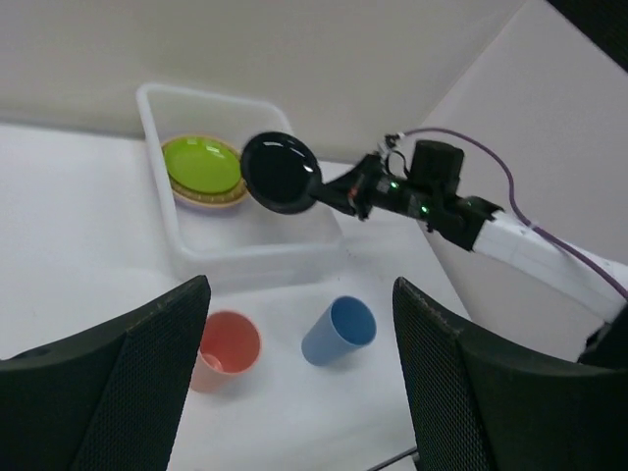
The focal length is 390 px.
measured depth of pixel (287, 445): 57.6cm
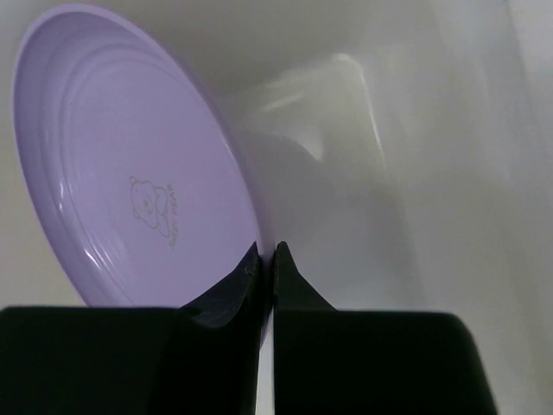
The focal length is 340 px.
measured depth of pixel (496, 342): 19.4cm
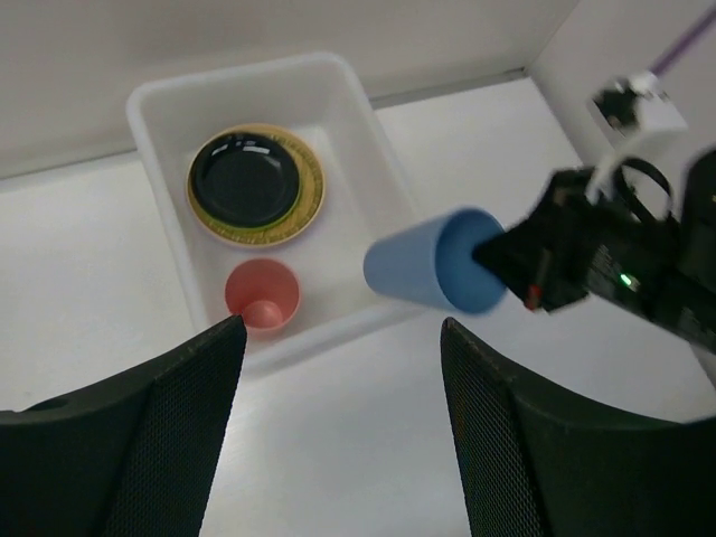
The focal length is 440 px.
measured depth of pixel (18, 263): 57.6cm
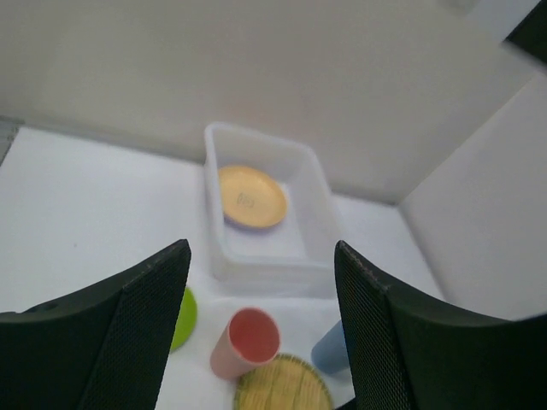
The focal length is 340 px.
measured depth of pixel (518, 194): 84.8cm
